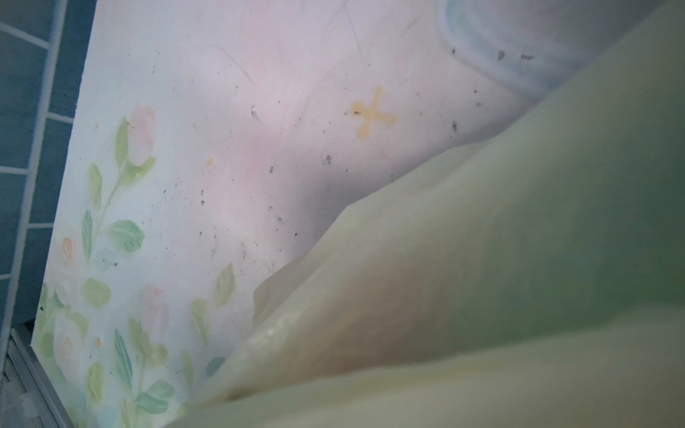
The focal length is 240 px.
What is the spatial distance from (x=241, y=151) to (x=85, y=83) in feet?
0.682

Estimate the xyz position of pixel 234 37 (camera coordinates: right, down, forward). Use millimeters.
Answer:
(-72, -110, 152)

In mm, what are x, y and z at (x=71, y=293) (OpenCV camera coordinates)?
(-281, 66, 244)

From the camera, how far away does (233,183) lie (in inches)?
6.08

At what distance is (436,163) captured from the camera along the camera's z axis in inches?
4.15

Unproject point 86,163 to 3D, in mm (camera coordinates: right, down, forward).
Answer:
(-247, -53, 227)

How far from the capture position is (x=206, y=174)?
16.4 centimetres

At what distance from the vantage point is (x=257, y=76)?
0.478 feet

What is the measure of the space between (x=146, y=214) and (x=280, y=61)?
15.5cm

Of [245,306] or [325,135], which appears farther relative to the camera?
[245,306]

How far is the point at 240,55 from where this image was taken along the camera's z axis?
151mm

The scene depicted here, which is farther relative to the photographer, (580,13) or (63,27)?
(63,27)

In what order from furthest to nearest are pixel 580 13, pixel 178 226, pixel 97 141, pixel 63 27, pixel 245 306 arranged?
pixel 63 27 > pixel 97 141 > pixel 178 226 > pixel 245 306 > pixel 580 13

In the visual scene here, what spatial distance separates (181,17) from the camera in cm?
17.1

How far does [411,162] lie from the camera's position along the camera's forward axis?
111mm

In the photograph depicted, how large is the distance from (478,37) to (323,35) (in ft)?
0.247

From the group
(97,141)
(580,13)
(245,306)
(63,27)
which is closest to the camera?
(580,13)

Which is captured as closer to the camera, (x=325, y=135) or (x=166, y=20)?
(x=325, y=135)

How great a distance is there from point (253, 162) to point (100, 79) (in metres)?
0.195

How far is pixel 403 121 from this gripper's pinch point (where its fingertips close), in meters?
0.100

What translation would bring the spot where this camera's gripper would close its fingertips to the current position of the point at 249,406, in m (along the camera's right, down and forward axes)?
(-0.026, -0.003, -0.028)

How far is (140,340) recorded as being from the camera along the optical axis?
0.198 metres

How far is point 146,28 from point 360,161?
209 mm

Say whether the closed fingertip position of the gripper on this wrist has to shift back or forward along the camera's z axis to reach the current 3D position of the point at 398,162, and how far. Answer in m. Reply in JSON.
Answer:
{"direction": "forward", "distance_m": 0.019}

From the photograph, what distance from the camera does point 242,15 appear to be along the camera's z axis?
0.149 metres

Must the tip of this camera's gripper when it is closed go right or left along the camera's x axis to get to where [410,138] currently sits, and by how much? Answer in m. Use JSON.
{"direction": "right", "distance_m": 0.030}

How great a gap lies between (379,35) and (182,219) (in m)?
0.169
